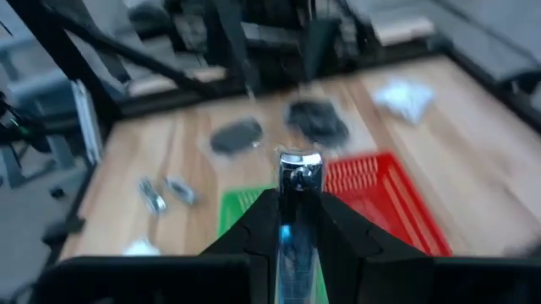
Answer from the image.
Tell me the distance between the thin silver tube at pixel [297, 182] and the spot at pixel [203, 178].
~15.0 inches.

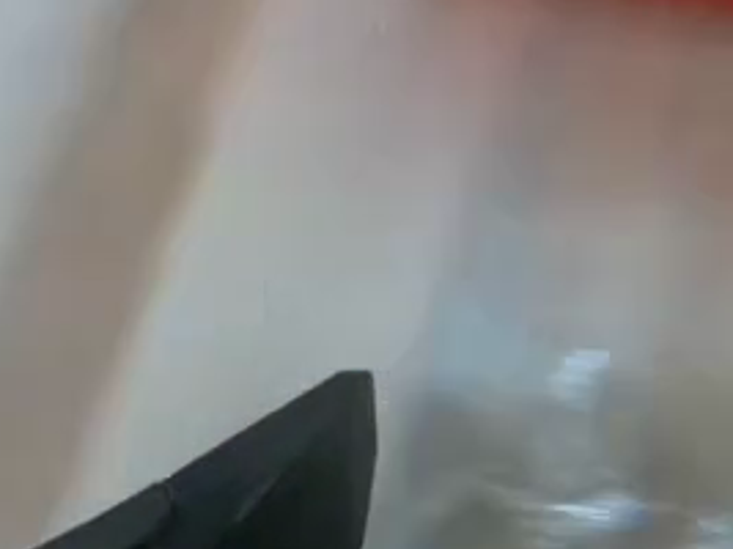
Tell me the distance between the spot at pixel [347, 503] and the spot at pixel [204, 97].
~3.2 inches.

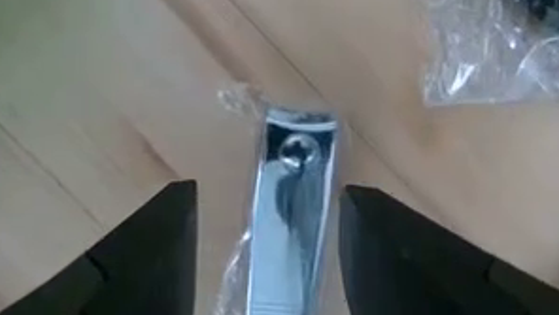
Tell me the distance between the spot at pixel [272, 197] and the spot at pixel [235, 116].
~0.8 inches.

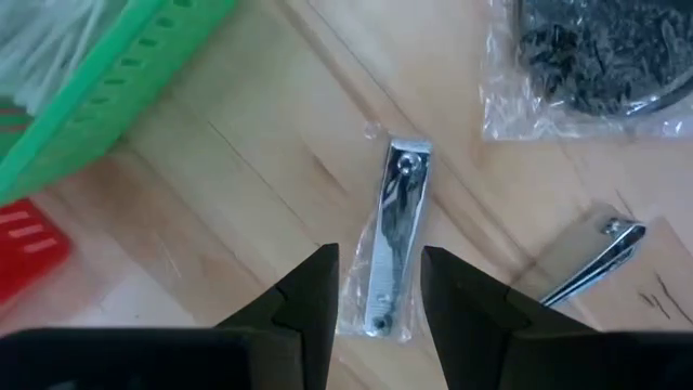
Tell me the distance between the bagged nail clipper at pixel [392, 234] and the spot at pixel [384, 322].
~1.5 inches.

